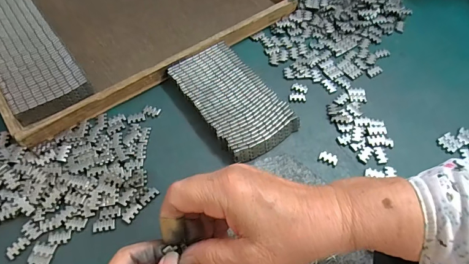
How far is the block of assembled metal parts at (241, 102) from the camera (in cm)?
40.4
